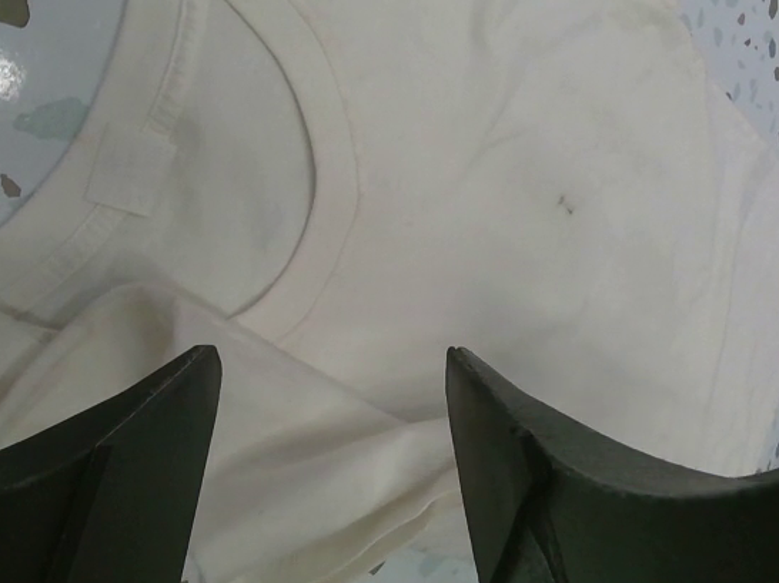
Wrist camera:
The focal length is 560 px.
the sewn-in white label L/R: left
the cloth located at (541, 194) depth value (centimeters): 33.3
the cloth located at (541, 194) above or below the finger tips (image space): above
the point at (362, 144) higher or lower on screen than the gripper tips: higher
